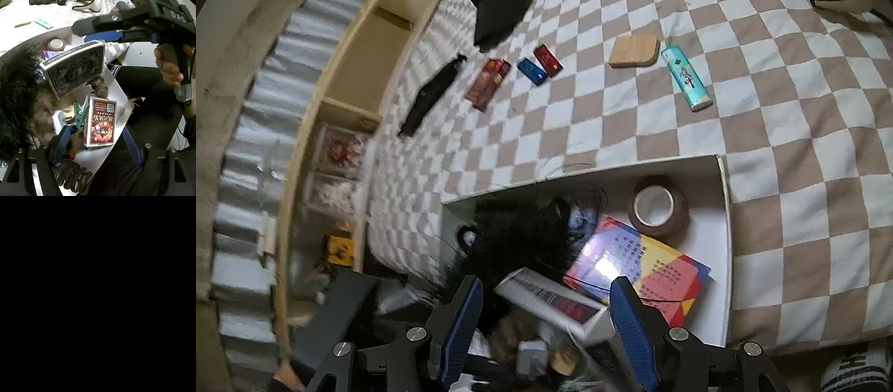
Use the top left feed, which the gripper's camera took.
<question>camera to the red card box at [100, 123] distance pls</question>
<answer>15.8 cm</answer>
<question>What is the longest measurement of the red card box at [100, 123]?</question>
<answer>8.6 cm</answer>
